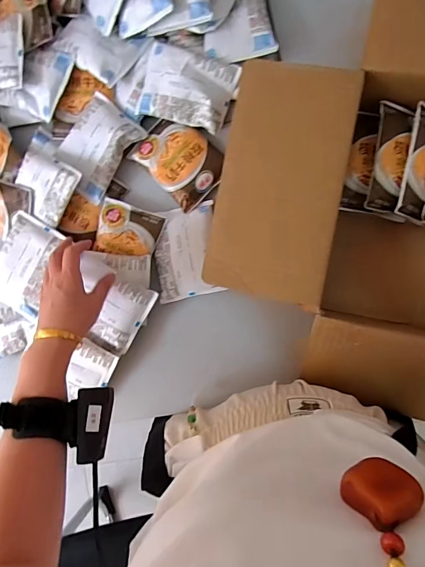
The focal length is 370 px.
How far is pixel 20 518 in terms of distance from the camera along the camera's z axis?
0.311 m

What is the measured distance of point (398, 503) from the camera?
0.193m

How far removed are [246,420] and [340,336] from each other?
0.452 ft

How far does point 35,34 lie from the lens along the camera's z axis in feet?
1.671

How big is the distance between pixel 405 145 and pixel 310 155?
13.5cm

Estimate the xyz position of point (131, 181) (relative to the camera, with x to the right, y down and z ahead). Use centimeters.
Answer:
(-11.8, -14.9, 54.6)

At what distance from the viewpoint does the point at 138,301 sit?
0.495 metres

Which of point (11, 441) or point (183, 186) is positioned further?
point (183, 186)

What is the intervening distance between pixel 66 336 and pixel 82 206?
0.229 meters

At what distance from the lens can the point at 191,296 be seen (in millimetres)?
525

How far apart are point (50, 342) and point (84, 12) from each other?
45.5 cm

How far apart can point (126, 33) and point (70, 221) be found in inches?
10.68

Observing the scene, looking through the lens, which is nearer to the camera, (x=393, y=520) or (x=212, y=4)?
(x=393, y=520)

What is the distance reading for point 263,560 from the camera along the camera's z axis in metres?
0.176

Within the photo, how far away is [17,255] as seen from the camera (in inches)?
20.42

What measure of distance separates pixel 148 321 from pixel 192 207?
0.173 metres

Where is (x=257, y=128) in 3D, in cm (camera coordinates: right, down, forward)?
(5.0, -17.1, 41.2)

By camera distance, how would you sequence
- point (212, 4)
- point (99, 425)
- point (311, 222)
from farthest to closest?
1. point (212, 4)
2. point (311, 222)
3. point (99, 425)

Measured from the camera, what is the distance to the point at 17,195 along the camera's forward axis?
518mm

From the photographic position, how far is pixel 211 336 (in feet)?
1.702

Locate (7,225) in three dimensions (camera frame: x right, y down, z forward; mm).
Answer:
(-296, -84, 539)

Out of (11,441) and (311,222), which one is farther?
(311,222)

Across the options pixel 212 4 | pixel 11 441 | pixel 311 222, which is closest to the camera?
pixel 11 441
